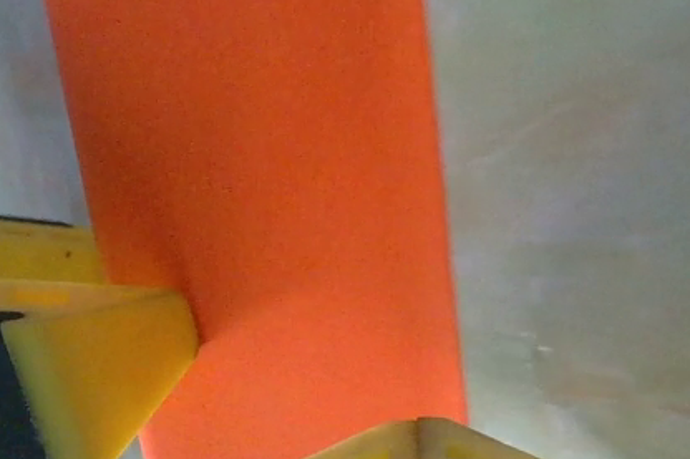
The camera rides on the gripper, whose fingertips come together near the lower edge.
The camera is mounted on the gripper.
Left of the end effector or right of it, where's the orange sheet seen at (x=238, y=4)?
Pretty sure it's left.
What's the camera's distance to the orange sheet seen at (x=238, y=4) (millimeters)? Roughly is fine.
Maybe 121 mm.
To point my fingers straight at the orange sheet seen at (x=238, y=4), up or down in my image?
Go up.
